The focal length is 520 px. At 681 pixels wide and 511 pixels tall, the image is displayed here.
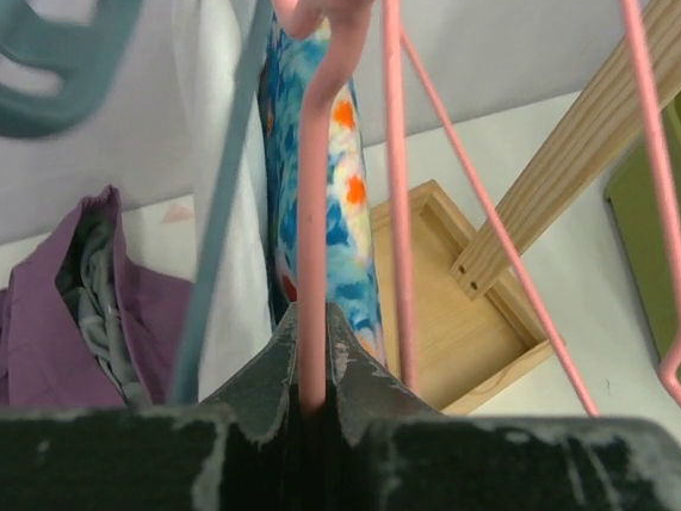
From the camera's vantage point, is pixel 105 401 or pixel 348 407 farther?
pixel 105 401

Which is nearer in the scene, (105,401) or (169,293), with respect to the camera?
(105,401)

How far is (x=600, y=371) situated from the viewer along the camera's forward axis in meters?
0.591

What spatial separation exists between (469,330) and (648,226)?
24.3 cm

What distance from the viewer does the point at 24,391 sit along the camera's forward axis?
41.0cm

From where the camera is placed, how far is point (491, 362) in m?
0.569

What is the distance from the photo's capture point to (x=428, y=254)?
62.2 centimetres

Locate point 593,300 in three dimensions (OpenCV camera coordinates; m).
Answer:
(0.306, 0.054, 0.634)

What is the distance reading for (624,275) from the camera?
655 mm

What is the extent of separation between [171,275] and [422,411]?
0.538 meters

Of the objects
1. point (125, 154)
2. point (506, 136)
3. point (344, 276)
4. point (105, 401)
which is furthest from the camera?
point (506, 136)

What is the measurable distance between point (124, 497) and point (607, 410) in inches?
25.18

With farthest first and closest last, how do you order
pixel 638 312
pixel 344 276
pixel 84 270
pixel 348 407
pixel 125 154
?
1. pixel 638 312
2. pixel 125 154
3. pixel 84 270
4. pixel 344 276
5. pixel 348 407

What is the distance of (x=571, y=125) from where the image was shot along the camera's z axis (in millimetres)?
388

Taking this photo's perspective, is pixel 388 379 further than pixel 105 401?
No

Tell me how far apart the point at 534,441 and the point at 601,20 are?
808 millimetres

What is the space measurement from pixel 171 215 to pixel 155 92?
16.8 cm

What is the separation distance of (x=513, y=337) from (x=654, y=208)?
0.716ft

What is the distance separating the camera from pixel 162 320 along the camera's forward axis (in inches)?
18.97

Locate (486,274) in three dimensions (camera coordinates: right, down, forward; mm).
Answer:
(156, 20, 560)

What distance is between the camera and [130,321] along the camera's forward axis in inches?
17.77

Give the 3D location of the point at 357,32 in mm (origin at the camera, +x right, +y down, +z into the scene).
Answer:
(3, -38, 87)

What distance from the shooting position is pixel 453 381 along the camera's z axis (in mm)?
554
